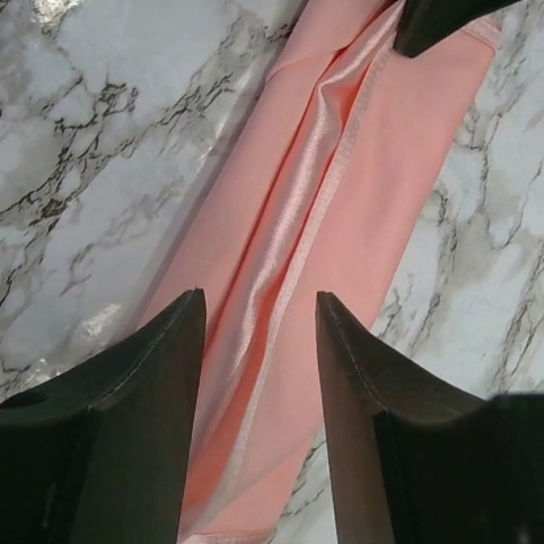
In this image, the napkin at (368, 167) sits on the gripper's right.
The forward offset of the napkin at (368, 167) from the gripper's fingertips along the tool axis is 7.4 cm.
